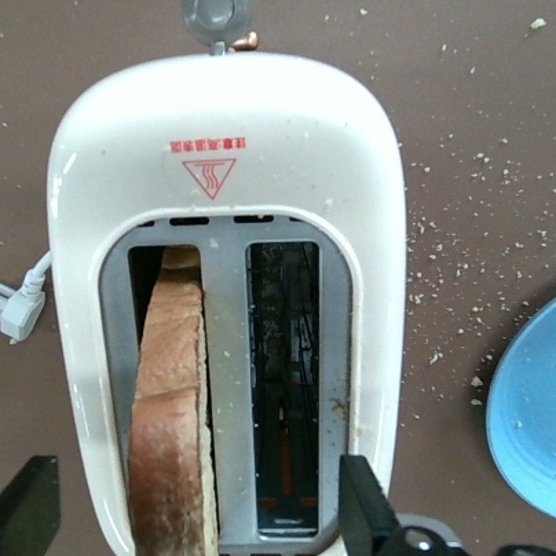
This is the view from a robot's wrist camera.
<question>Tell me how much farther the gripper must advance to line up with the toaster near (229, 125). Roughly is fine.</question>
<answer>1 cm or so.</answer>
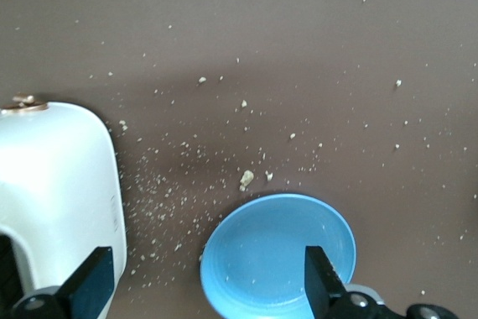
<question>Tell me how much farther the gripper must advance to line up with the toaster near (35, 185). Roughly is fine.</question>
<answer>5 cm or so.</answer>
